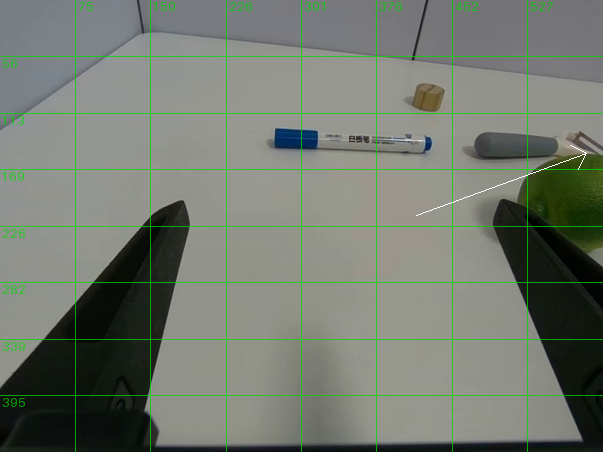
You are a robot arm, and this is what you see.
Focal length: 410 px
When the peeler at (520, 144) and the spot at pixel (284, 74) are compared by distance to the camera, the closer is the peeler at (520, 144).
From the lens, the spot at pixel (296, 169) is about 34.1 cm away.
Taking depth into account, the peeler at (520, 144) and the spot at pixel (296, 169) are 21.3 cm apart.
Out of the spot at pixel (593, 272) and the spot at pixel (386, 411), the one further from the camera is the spot at pixel (386, 411).
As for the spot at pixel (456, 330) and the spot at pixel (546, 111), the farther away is the spot at pixel (546, 111).
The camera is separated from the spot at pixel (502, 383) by 20.1 cm.
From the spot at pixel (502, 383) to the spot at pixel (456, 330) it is 3.5 cm.
